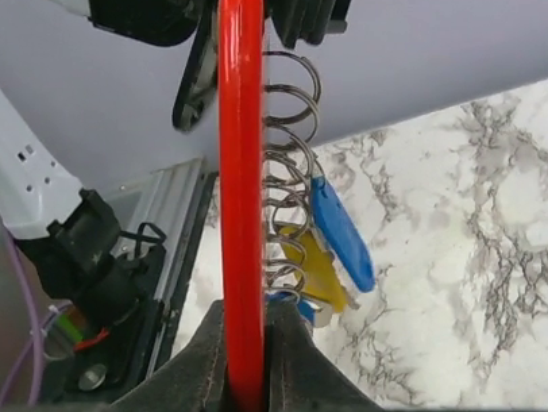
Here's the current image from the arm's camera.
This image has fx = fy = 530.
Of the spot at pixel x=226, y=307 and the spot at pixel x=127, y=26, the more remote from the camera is the spot at pixel x=127, y=26.
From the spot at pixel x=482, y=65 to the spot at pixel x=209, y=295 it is 0.450 m.
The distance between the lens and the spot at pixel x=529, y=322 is 0.387 m.
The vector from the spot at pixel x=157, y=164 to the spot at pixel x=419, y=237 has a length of 0.458 m.
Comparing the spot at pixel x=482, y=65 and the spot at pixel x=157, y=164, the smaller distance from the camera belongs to the spot at pixel x=482, y=65.
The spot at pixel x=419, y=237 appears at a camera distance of 0.502 m.
